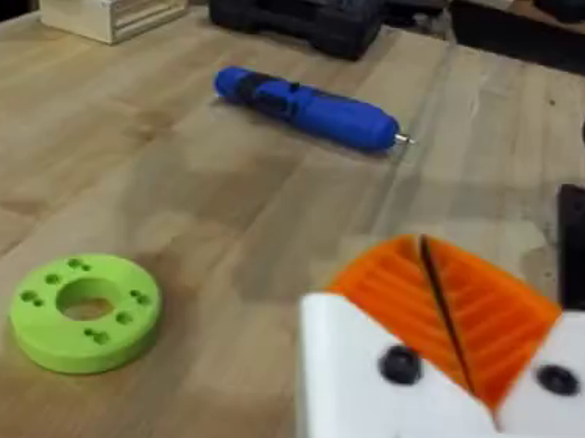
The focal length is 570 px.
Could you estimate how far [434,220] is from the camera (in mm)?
513

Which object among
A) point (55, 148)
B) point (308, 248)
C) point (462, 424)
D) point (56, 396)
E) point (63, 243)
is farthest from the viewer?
point (55, 148)

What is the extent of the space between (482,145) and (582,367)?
564 millimetres

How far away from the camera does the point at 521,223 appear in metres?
0.531

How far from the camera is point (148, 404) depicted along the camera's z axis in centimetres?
31.7

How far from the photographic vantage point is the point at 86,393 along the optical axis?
0.316m

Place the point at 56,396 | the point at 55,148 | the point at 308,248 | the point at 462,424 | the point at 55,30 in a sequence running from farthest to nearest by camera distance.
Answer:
the point at 55,30 → the point at 55,148 → the point at 308,248 → the point at 56,396 → the point at 462,424

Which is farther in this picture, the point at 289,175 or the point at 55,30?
the point at 55,30

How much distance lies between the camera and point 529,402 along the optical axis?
10.9cm

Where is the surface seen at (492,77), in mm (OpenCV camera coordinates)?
(288, -205, 834)

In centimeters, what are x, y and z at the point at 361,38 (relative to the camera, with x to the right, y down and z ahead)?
(9.3, -24.6, 78.3)

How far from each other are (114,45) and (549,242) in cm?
55.8

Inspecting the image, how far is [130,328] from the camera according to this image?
0.334 m

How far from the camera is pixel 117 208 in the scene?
0.459 metres

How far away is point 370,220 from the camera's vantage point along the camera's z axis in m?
0.498

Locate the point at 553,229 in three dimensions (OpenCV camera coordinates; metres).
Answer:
(0.239, 0.010, 0.529)

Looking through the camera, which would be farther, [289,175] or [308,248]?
[289,175]

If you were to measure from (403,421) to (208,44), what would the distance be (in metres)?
0.743

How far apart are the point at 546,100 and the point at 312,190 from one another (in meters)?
0.446

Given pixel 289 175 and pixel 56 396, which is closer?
pixel 56 396

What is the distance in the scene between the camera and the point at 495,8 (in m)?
1.894

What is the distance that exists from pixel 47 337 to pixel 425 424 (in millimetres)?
276

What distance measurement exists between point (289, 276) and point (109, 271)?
0.129m
